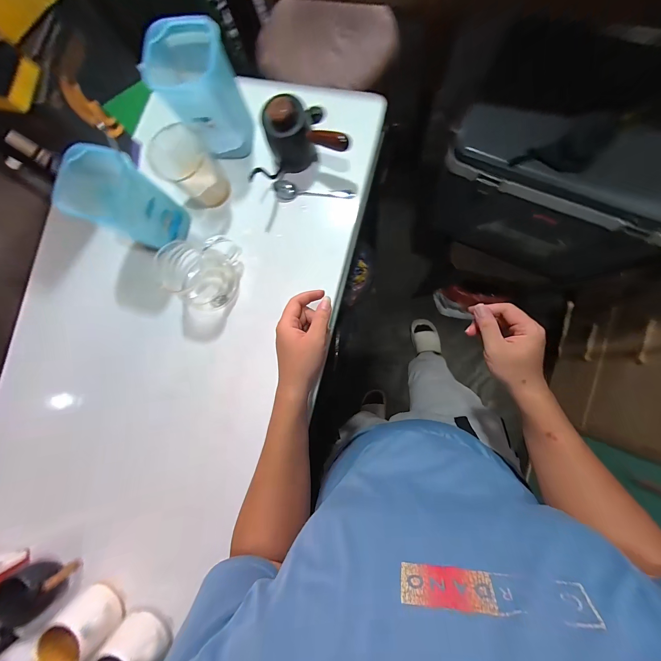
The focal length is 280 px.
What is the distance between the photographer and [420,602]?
0.165 m

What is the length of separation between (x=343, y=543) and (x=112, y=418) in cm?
87.9

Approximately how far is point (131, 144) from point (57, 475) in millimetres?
756

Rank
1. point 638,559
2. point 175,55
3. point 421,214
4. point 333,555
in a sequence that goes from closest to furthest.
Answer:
point 333,555 → point 638,559 → point 175,55 → point 421,214

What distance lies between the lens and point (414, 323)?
1326mm

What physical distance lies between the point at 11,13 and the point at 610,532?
101.2 centimetres

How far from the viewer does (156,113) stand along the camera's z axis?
54.2 centimetres

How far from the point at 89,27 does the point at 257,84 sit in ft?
0.787

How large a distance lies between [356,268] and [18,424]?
0.974 metres

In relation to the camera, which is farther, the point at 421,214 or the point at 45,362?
the point at 421,214

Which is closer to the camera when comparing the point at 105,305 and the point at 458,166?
the point at 458,166

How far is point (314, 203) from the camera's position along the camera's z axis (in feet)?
1.637

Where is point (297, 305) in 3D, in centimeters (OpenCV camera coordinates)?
(-4.3, -3.2, 37.1)

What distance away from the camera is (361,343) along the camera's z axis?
1.502 m

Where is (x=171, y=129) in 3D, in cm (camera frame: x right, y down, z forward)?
(-24.1, -30.4, 42.7)

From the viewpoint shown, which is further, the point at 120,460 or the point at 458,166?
the point at 120,460

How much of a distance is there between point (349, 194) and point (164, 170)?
294 mm

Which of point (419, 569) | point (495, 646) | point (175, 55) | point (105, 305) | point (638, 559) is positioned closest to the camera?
point (495, 646)

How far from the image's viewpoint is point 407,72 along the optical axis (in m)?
0.994

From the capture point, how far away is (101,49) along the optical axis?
0.435 meters

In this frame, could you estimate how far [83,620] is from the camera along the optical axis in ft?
1.389

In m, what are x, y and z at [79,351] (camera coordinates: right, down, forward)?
(-0.612, 0.052, 0.690)

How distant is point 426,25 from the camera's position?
88.2 cm
